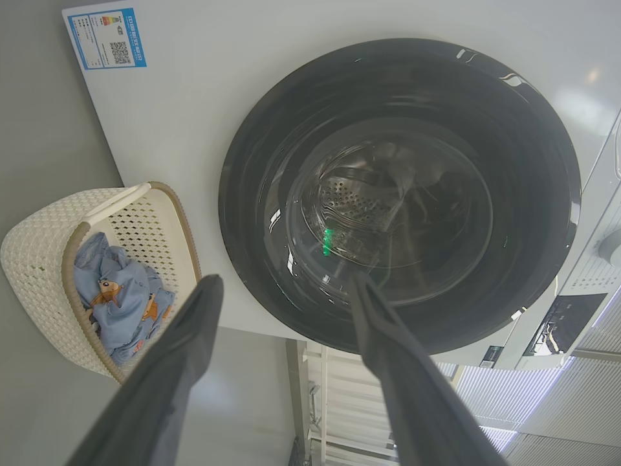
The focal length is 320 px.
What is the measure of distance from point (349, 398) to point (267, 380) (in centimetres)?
75.4

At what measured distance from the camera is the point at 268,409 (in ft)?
5.03

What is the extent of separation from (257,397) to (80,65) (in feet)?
4.41

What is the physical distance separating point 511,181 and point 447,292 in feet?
0.63

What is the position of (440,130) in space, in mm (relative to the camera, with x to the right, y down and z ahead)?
(154, -122, 383)

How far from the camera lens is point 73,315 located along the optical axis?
0.36 m

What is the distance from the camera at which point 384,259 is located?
550 millimetres

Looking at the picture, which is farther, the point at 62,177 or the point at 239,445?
the point at 239,445

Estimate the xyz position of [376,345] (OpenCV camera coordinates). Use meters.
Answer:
(0.018, 0.031, 0.088)

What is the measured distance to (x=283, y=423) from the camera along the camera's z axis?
1.84 m

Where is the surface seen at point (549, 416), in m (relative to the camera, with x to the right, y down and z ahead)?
(1.396, 1.073, 1.890)

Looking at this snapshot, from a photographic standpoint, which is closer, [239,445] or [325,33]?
[325,33]

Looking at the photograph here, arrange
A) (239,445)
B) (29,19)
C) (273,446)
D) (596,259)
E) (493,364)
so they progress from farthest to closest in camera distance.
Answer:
(273,446)
(239,445)
(493,364)
(596,259)
(29,19)

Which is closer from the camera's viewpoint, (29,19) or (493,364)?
(29,19)

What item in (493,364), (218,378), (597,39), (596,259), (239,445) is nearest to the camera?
(597,39)

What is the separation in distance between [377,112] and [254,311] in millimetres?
442

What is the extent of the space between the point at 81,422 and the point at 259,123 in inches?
21.58

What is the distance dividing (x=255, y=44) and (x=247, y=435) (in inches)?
54.87

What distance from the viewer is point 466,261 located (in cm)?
47.8

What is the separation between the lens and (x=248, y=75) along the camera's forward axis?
379mm

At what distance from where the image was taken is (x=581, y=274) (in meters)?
0.46

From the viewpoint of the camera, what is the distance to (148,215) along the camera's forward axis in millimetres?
512

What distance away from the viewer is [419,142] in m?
0.41
